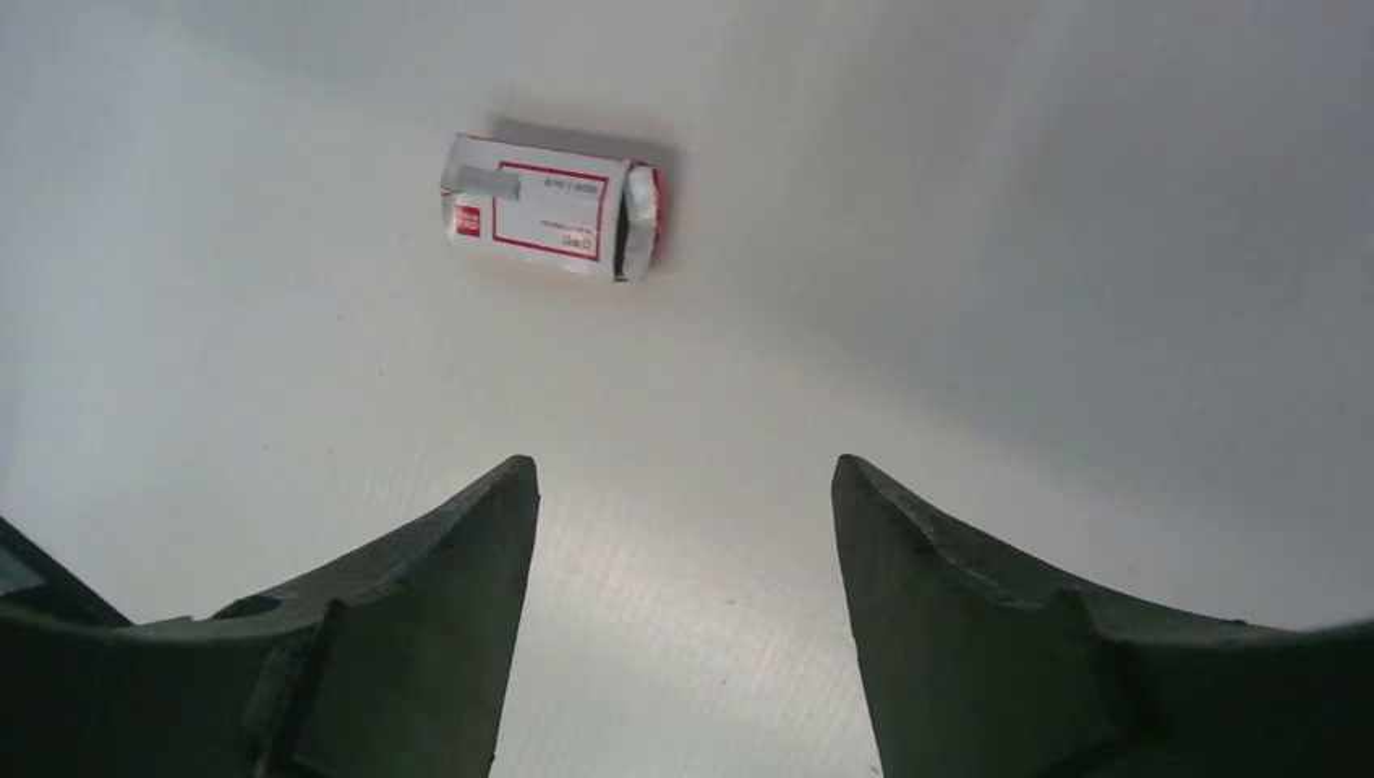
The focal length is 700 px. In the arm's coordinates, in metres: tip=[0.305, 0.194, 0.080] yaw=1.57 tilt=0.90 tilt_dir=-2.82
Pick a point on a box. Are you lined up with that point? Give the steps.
Box: at (559, 209)
Where the gripper would land if it went straight down: (773, 432)
Offset right in the picture ≈ -0.066 m
Offset up in the picture ≈ 0.070 m
Picture right, in the arm's axes = (cos(yaw), sin(yaw)) = (cos(1.57), sin(1.57)) = (0.001, 1.000)
Picture up, in the arm's axes = (-sin(yaw), cos(yaw)) = (-1.000, 0.001)
Move = offset right · picture right + offset up · picture up = -0.066 · (0.001, 1.000) + 0.070 · (-1.000, 0.001) = (-0.070, -0.066) m
New position = tip + move = (0.305, 0.194) + (-0.070, -0.066) = (0.235, 0.128) m
Length of the move = √((-0.070)² + (-0.066)²) = 0.096 m
Lined up (within 0.02 m)? 0.096 ≥ 0.02, so no
